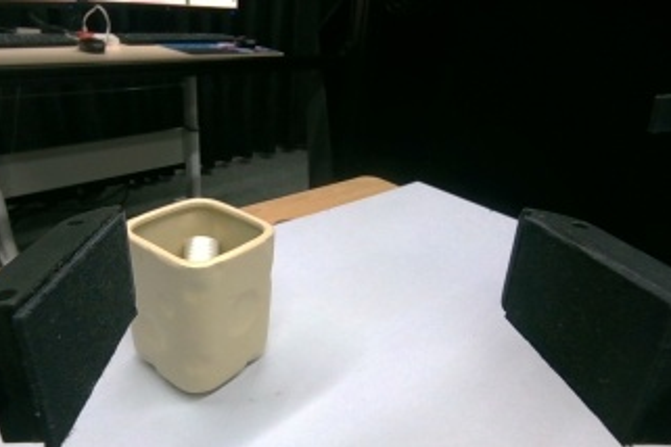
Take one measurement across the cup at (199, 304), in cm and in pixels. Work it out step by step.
Actual span: about 13.7 cm
Endpoints: (199, 199), (199, 393)
Apparent span = 393 - 199 = 194 px
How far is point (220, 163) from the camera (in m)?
2.60
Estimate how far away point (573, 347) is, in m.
0.09
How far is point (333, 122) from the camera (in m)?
1.61
